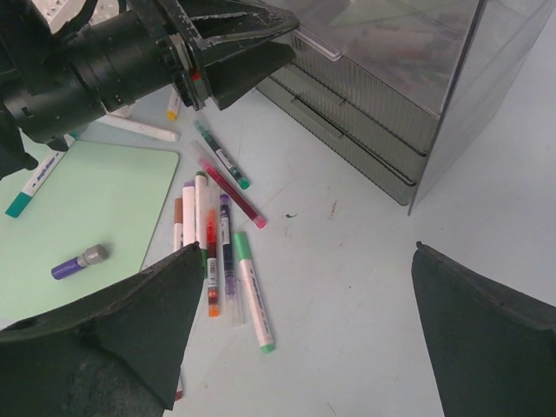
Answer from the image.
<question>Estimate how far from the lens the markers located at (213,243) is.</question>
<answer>39.9 cm.</answer>
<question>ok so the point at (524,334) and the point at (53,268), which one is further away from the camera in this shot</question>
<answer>The point at (53,268).</answer>
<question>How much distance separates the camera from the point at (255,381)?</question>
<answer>34.6 cm.</answer>
